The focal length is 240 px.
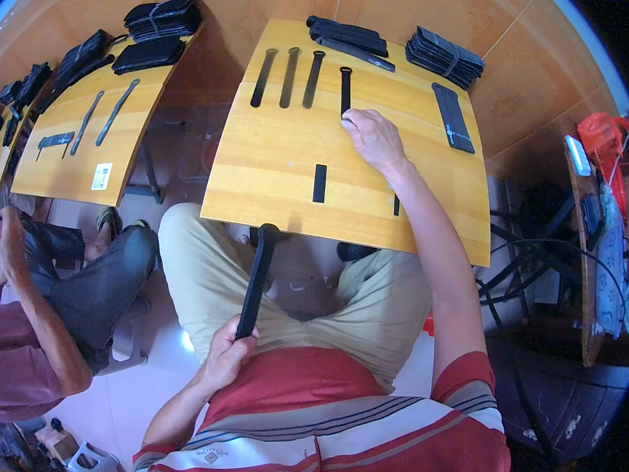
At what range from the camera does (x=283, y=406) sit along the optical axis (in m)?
0.26

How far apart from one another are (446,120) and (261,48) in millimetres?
482

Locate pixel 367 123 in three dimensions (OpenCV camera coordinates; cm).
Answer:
(9.0, -18.4, 36.1)

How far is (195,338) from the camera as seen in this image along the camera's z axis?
0.38m

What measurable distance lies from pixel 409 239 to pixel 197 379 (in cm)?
42.2

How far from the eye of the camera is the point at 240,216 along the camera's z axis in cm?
37.6

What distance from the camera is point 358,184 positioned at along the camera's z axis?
1.378 ft

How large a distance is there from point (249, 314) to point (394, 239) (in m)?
0.27

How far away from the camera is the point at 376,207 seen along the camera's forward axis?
0.42 m

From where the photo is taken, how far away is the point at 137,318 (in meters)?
0.65

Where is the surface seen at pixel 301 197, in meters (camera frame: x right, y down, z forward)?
(-0.022, -0.063, 0.398)

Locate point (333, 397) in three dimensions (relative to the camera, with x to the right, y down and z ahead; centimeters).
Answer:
(3.1, 21.2, 26.7)

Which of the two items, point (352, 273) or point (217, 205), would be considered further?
point (352, 273)

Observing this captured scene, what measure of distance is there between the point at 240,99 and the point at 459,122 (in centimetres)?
52.5

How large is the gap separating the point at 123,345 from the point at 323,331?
2.334 ft

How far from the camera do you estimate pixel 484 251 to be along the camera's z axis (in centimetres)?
44.5

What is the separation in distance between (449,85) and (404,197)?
0.46m

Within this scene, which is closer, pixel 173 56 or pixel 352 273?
pixel 173 56

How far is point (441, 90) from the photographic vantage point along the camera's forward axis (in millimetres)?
502

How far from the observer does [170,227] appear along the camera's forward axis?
1.268ft
